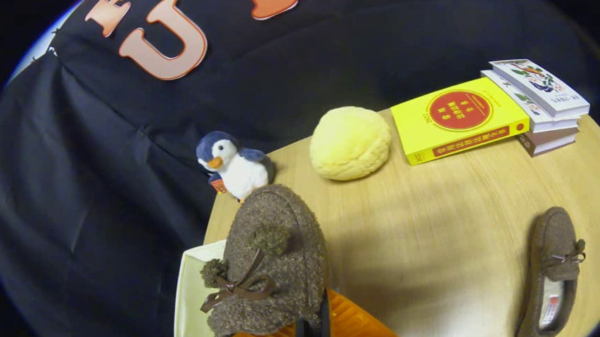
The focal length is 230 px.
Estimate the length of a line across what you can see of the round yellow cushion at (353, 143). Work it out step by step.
True size ≈ 15.1 cm
Opposite edges: (310, 143), (390, 143)
Size in pixels = 390 - 310 = 80 px
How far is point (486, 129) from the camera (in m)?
0.312
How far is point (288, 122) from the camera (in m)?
0.711
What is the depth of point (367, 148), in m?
0.394
